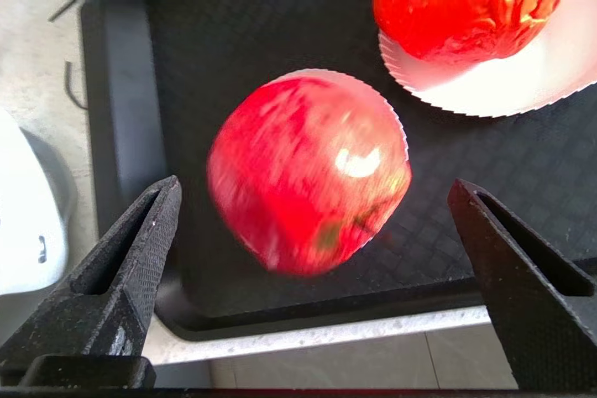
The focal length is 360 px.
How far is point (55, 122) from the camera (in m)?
0.312
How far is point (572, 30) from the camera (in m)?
0.155
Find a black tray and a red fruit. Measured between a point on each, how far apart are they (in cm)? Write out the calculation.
Black tray: pixel (552, 158), depth ≈ 15.8 cm
Red fruit: pixel (309, 170), depth ≈ 12.2 cm
Difference in the image plane ≈ 11.1 cm
Depth difference = 15.8 − 12.2 = 3.6 cm
Distance = √(difference in the image plane² + depth difference²) = √(11.1² + 3.6²) = 11.7 cm
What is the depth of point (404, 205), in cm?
18.3
